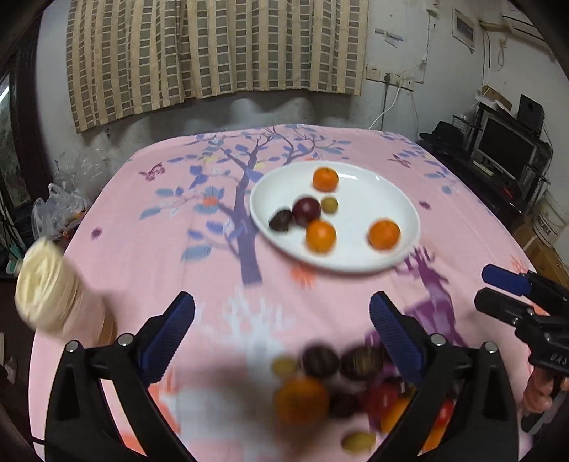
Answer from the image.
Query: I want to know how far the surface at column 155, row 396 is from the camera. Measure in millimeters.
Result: It's 137 mm away.
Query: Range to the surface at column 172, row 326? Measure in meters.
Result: Estimated at 0.081 m.
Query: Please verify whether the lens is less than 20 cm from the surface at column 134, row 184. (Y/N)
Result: N
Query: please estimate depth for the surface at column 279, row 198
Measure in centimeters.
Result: 34.4 cm from the camera.
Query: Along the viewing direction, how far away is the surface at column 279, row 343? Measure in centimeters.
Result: Around 19.1 cm.
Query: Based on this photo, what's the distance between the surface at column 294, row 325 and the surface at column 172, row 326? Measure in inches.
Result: Close to 5.8 in.
